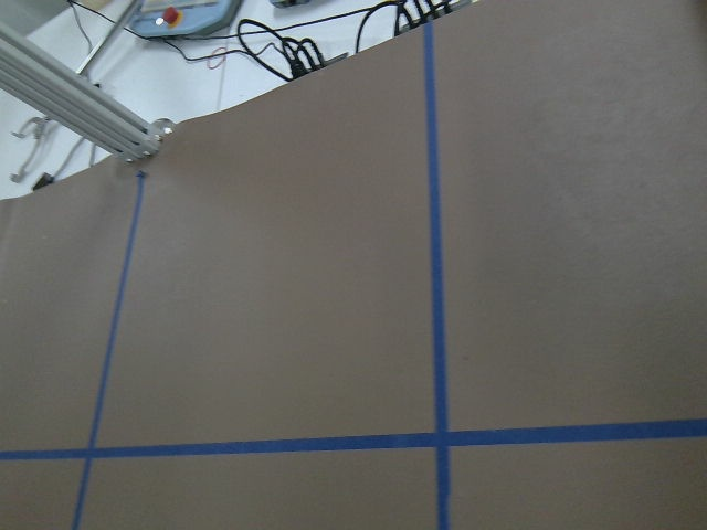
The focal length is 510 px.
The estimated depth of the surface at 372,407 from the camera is 16.1 inches.
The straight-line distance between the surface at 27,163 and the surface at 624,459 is 47.7 inches.
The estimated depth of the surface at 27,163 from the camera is 42.9 inches.
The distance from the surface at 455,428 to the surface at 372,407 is 2.7 inches.
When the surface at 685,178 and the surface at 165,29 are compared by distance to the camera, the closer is the surface at 685,178.
